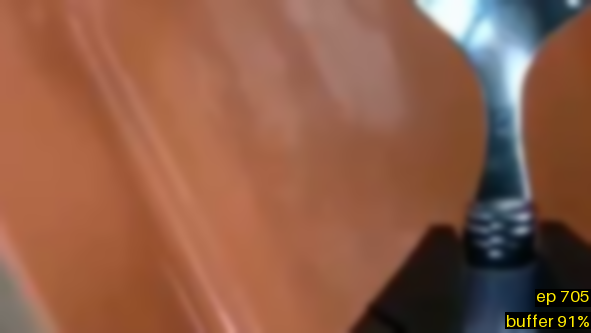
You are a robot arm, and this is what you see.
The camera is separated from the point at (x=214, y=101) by 17.5 cm.
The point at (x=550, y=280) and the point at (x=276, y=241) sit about 10.2 cm from each other.
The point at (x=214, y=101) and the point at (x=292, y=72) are 2.1 cm apart.
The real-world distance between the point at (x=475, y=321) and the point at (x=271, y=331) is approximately 9.9 cm.
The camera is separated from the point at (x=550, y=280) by 8.0 cm.
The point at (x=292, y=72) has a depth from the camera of 16.9 cm.
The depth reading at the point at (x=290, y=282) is 17.6 cm.
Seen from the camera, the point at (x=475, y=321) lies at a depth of 8.9 cm.
